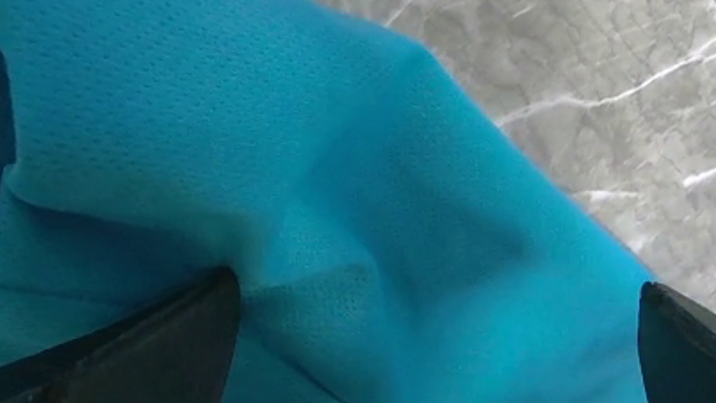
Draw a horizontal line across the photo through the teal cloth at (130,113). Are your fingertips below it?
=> Yes
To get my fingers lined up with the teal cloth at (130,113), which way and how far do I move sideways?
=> Left by 5.2 cm
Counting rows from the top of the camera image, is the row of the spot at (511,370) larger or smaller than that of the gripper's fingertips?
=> Larger
